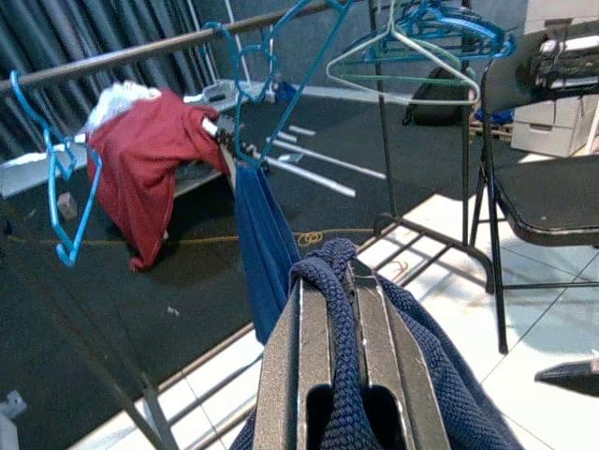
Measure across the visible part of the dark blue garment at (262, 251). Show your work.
True size: about 10.8 cm
Edge pixels: (242, 255), (296, 245)
Apparent size = sqrt((296 - 242)^2 + (255 - 245)^2) = 55 px
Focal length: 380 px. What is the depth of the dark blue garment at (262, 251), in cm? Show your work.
Distance from the camera = focal length * true size / apparent size = 380 * 10.8 / 55 = 74.6 cm
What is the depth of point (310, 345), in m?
0.073
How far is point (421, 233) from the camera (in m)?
1.338
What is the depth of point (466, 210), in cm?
118.5
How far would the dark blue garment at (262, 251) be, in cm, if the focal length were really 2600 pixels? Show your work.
Distance from the camera = focal length * true size / apparent size = 2600 * 10.8 / 55 = 510.5 cm
